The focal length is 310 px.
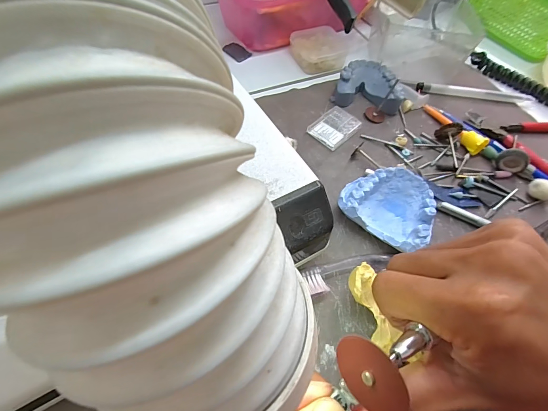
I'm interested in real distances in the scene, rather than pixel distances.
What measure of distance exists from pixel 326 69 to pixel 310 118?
0.081 metres

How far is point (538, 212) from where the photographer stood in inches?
10.50

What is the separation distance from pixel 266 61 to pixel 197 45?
0.337 meters

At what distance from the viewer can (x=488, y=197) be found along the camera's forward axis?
268mm

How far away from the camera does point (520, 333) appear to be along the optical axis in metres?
0.115

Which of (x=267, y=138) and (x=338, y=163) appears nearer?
(x=267, y=138)

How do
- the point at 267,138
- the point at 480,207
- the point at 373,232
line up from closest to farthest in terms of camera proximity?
1. the point at 267,138
2. the point at 373,232
3. the point at 480,207

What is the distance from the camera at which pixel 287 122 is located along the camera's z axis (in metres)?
0.304

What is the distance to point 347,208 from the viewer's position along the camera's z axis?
233 millimetres

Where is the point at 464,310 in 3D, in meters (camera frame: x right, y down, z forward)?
(0.074, 0.041, 0.120)

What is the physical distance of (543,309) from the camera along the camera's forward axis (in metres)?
0.120

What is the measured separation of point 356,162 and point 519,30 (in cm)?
30.4

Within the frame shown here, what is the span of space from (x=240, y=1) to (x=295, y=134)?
163 millimetres

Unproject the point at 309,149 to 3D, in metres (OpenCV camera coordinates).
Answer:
(0.033, -0.053, 0.289)

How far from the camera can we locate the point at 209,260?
5.3cm

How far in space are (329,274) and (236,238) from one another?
0.584 feet

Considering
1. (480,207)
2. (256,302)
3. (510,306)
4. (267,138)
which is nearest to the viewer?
(256,302)

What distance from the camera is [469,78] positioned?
0.366 meters

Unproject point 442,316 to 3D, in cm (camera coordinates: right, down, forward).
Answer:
(6.8, 4.5, 12.6)

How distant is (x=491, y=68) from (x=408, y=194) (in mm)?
240

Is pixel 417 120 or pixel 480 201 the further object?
pixel 417 120

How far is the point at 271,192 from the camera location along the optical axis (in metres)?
0.177

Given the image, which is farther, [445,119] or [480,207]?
[445,119]
